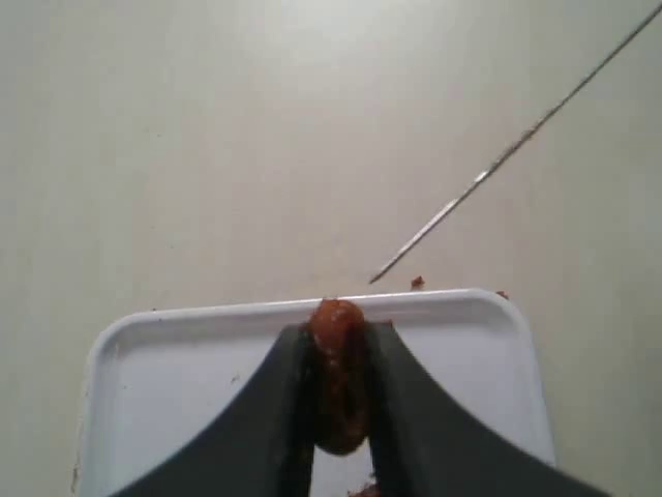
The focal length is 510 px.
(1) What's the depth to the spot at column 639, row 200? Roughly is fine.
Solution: Estimated at 33 cm.
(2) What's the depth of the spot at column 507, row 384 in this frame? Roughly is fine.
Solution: Approximately 29 cm.
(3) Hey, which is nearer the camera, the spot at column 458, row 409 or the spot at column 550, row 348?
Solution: The spot at column 458, row 409 sits closer.
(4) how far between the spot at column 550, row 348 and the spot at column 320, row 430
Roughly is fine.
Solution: approx 24 cm
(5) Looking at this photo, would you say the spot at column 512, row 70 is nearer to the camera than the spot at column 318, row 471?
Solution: no
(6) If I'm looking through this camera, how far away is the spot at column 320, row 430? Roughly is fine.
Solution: Roughly 11 cm from the viewpoint.
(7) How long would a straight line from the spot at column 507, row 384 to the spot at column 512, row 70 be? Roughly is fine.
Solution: Roughly 23 cm in a straight line.
